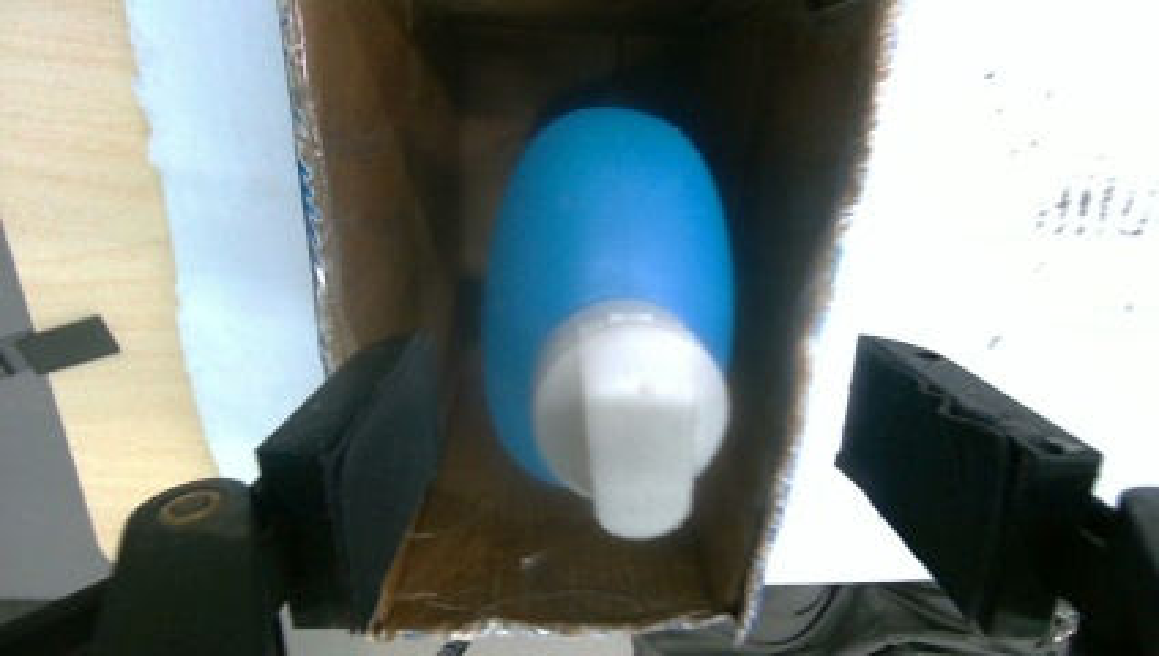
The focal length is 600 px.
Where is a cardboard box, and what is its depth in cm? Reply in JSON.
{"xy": [501, 531], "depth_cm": 18.5}
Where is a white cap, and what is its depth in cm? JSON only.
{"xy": [630, 405], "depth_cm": 9.0}
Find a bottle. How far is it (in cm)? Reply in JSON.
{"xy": [610, 266], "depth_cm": 10.7}
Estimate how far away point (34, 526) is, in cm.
103.3
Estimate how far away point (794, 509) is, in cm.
34.7
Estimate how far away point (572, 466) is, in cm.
9.6
